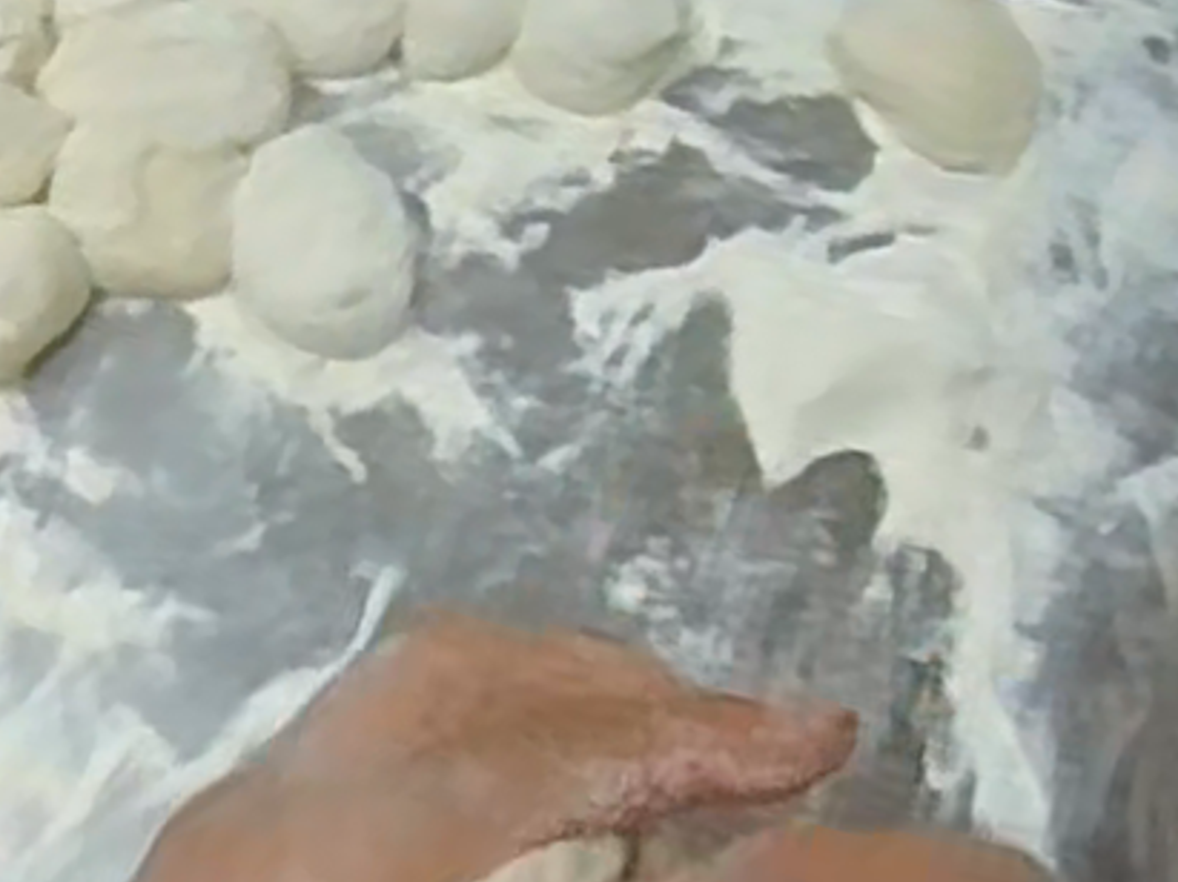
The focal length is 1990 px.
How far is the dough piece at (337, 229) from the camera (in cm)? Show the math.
Opposite edges: (325, 126), (325, 359)
Real size ≈ 6.6 cm
Size in pixels = 359 - 126 = 233 px
Distance from the camera = focal length · real size / size in pixels = 1990 · 6.6 / 233 = 56.4 cm
